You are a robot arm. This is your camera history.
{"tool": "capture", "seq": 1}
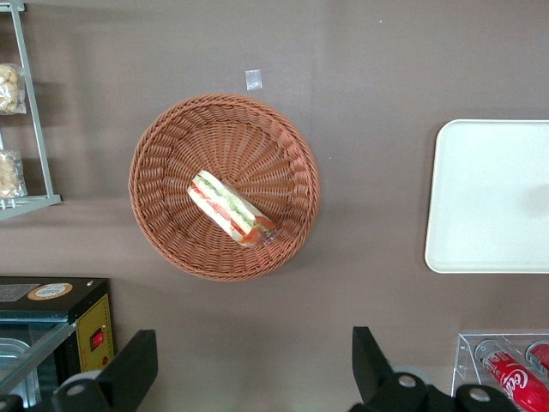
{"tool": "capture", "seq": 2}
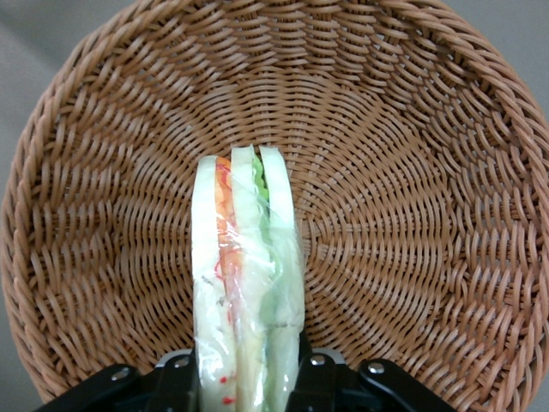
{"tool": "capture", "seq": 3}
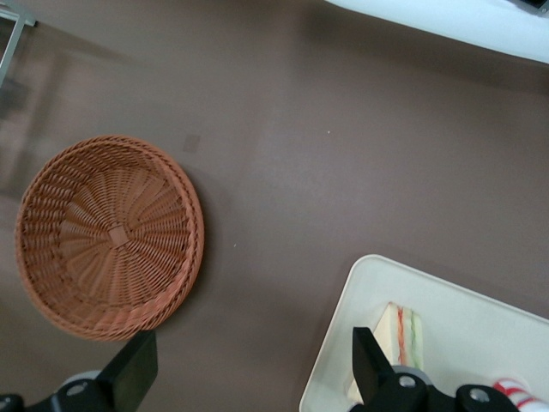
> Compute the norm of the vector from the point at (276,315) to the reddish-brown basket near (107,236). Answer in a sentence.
The direct distance between the point at (276,315) and the reddish-brown basket near (107,236) works out to 288 millimetres.
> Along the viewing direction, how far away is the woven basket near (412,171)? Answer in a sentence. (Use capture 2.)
The range from the camera to the woven basket near (412,171) is 207 millimetres.
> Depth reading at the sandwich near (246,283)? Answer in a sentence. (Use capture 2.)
From the lens, the sandwich near (246,283) is about 124 millimetres away.
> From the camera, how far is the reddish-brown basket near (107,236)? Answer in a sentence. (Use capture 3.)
From where the picture was taken, the reddish-brown basket near (107,236) is about 516 millimetres away.
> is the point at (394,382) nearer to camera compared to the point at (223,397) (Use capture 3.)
yes
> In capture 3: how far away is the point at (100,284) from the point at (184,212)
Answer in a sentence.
A string stretched from the point at (184,212) to the point at (100,284) would measure 174 millimetres.
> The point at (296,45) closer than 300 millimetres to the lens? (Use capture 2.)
yes
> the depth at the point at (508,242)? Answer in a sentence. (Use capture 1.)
The point at (508,242) sits 578 millimetres from the camera.
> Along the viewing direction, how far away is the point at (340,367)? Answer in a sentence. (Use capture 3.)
From where the picture was taken, the point at (340,367) is about 467 millimetres away.
